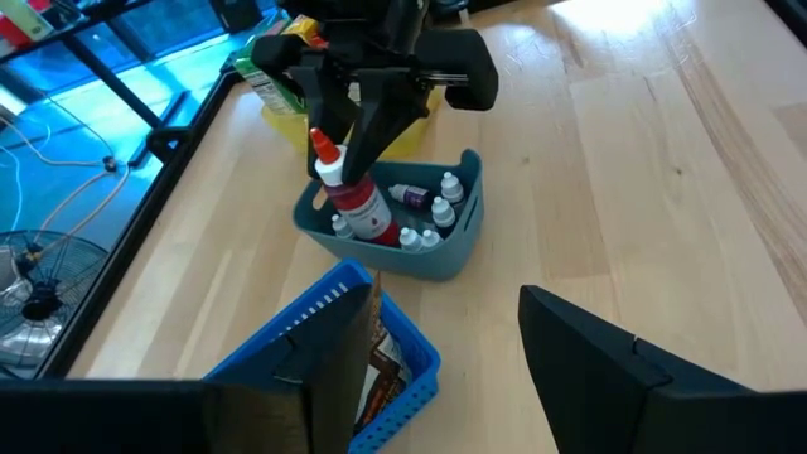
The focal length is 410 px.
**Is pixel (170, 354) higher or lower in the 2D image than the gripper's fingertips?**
Lower.

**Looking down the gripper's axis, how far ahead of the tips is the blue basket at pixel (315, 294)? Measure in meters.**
0.170 meters.

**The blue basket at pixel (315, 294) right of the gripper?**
No.

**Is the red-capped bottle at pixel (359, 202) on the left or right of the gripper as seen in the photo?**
Left.

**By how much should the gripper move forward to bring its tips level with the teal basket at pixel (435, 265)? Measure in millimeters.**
186 millimeters.

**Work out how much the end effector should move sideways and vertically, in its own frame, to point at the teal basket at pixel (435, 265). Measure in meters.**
Right 0.011 meters; down 0.074 meters.

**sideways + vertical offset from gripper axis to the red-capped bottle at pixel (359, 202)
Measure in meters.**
Left 0.046 meters; down 0.028 meters.

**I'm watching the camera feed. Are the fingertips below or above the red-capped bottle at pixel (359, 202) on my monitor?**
Below.

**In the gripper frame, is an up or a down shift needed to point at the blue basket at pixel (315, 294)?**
Down.

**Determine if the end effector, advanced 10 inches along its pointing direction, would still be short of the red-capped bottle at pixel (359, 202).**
No.

